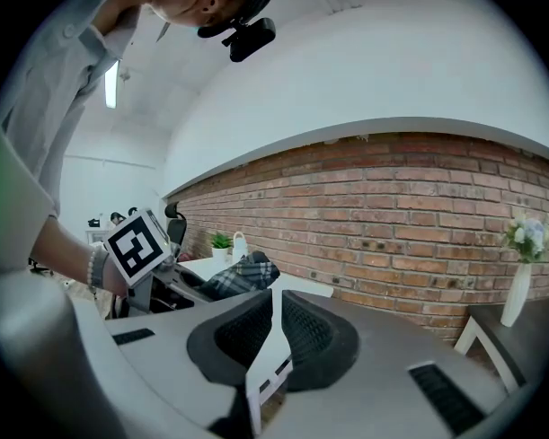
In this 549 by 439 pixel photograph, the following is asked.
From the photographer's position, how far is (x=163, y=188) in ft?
8.268

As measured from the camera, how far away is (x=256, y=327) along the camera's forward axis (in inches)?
2.99

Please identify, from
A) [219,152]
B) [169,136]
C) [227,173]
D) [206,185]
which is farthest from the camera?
[169,136]

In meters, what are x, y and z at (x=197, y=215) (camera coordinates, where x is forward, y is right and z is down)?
(1.557, -0.957, -0.047)

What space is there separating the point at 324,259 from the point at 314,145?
586 mm

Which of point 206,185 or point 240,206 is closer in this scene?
point 240,206

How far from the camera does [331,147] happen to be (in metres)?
0.606

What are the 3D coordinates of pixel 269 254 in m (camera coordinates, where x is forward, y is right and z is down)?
(0.819, -0.033, 0.216)

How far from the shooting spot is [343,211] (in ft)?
1.866

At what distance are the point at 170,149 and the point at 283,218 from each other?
135.74 inches

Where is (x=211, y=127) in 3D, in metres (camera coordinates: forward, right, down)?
(1.145, -0.628, -0.929)

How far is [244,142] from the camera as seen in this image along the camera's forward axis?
796 millimetres

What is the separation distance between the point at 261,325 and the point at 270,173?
2.766ft

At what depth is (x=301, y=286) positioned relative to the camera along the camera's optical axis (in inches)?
23.68

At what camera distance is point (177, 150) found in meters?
1.985

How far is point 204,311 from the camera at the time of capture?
6.5 centimetres

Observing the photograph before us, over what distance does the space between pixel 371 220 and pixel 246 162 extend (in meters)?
0.901

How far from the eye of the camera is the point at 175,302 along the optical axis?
0.144 meters

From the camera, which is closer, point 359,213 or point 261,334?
point 261,334

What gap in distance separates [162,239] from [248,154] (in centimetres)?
79.6

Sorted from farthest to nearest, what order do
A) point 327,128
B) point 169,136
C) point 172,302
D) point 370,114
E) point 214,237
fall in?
1. point 169,136
2. point 214,237
3. point 327,128
4. point 370,114
5. point 172,302

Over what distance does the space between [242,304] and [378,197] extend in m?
0.625

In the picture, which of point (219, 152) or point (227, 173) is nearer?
point (219, 152)
